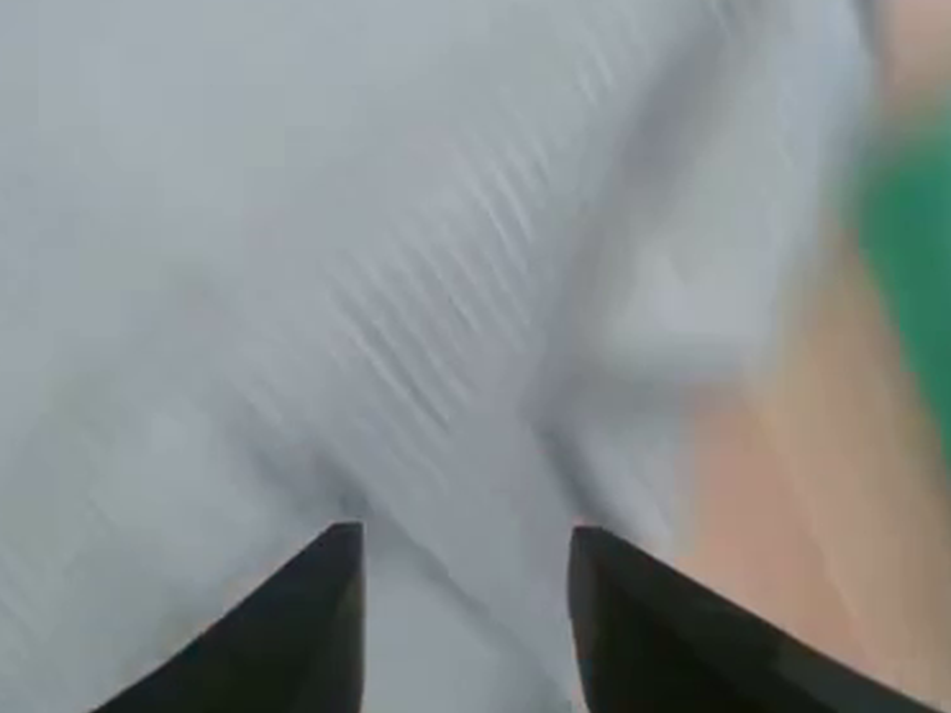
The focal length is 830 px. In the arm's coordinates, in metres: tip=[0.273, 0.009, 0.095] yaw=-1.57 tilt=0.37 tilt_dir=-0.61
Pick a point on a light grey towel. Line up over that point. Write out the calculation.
Light grey towel: at (244, 252)
Going straight down, the gripper lands at: (354, 471)
Error right in the image ≈ -0.028 m
Error up in the image ≈ 0.056 m
Image right, in the arm's axes = (cos(yaw), sin(yaw)) = (cos(-1.57), sin(-1.57)) = (0.001, -1.000)
Image up, in the arm's axes = (-sin(yaw), cos(yaw)) = (1.000, 0.001)
Move = error right · image right + error up · image up = -0.028 · (0.001, -1.000) + 0.056 · (1.000, 0.001) = (0.056, 0.028) m
New position = tip + move = (0.273, 0.009) + (0.056, 0.028) = (0.329, 0.037) m
Distance to move = √(0.056² + 0.028²) = 0.063 m
Lined up before moving (within 0.02 m)? 0.063 ≥ 0.02, so no
